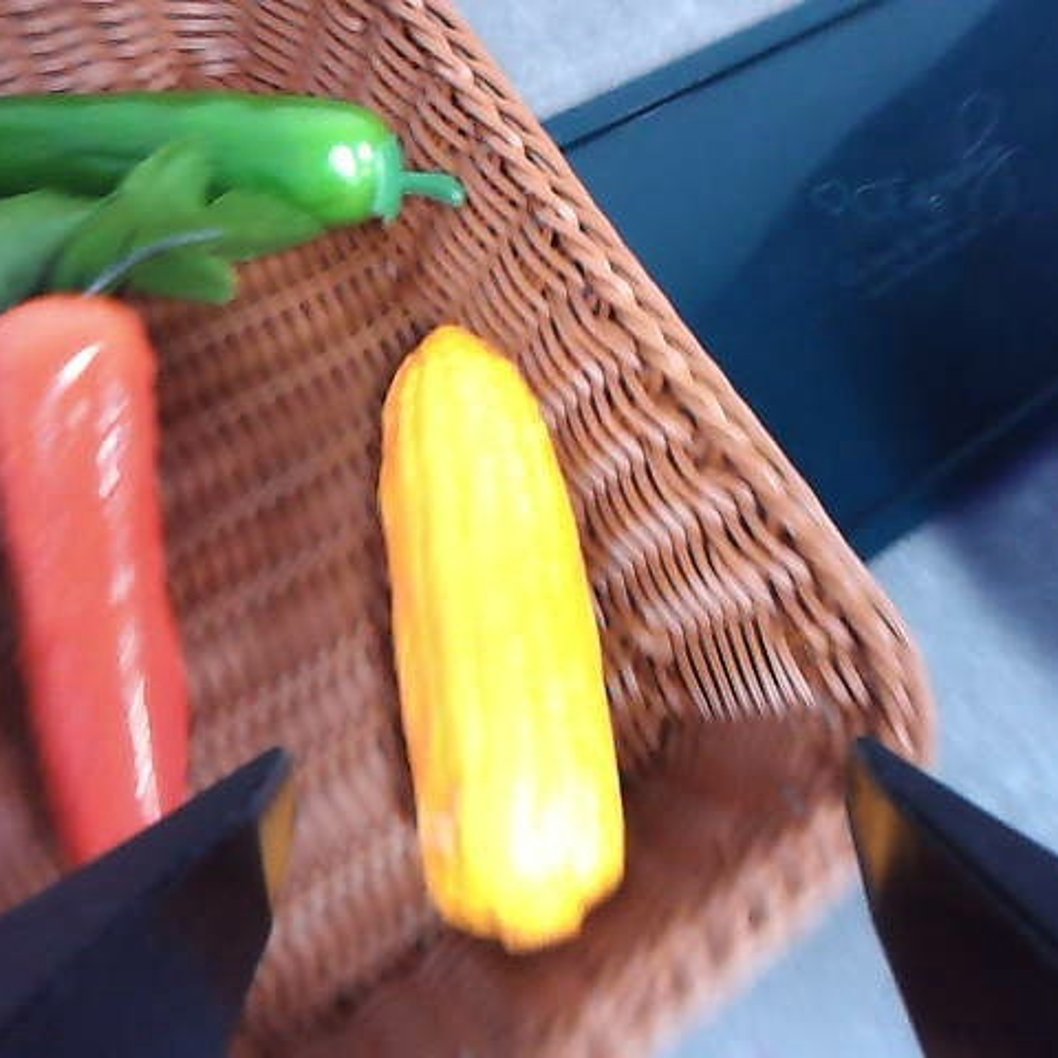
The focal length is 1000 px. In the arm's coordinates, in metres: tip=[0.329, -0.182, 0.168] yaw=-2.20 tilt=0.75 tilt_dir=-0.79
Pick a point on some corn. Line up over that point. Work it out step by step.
Corn: at (499, 642)
Spot straight below the gripper: (521, 831)
Offset right in the image ~ -0.005 m
Offset up in the image ~ 0.038 m
Image right, in the arm's axes = (cos(yaw), sin(yaw)) = (cos(-2.20), sin(-2.20)) = (-0.589, -0.808)
Image up, in the arm's axes = (-sin(yaw), cos(yaw)) = (0.808, -0.589)
Move = offset right * image right + offset up * image up = -0.005 * (-0.589, -0.808) + 0.038 * (0.808, -0.589) = (0.034, -0.018) m
Goal = tip + move = (0.329, -0.182) + (0.034, -0.018) = (0.363, -0.200) m
Distance to move = sqrt(0.034**2 + (-0.018)**2) = 0.038 m
Lined up before moving (within 0.02 m)? 0.038 >= 0.02, so no
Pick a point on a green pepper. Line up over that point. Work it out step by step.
Green pepper: at (137, 155)
Spot straight below the gripper: (521, 831)
Offset right in the image ~ -0.093 m
Offset up in the image ~ 0.151 m
Image right, in the arm's axes = (cos(yaw), sin(yaw)) = (cos(-2.20), sin(-2.20)) = (-0.589, -0.808)
Image up, in the arm's axes = (-sin(yaw), cos(yaw)) = (0.808, -0.589)
Move = offset right * image right + offset up * image up = -0.093 * (-0.589, -0.808) + 0.151 * (0.808, -0.589) = (0.177, -0.014) m
Goal = tip + move = (0.329, -0.182) + (0.177, -0.014) = (0.506, -0.196) m
Distance to move = sqrt(0.177**2 + (-0.014)**2) = 0.178 m
Lined up before moving (within 0.02 m)? 0.178 >= 0.02, so no
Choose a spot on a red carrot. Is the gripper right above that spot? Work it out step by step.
Red carrot: at (76, 583)
Spot straight below the gripper: (521, 831)
Offset right in the image ~ -0.094 m
Offset up in the image ~ 0.051 m
Image right, in the arm's axes = (cos(yaw), sin(yaw)) = (cos(-2.20), sin(-2.20)) = (-0.589, -0.808)
Image up, in the arm's axes = (-sin(yaw), cos(yaw)) = (0.808, -0.589)
Move = offset right * image right + offset up * image up = -0.094 * (-0.589, -0.808) + 0.051 * (0.808, -0.589) = (0.097, 0.046) m
Goal = tip + move = (0.329, -0.182) + (0.097, 0.046) = (0.426, -0.136) m
Distance to move = sqrt(0.097**2 + 0.046**2) = 0.107 m
Lined up (within 0.02 m)? 0.107 >= 0.02, so no
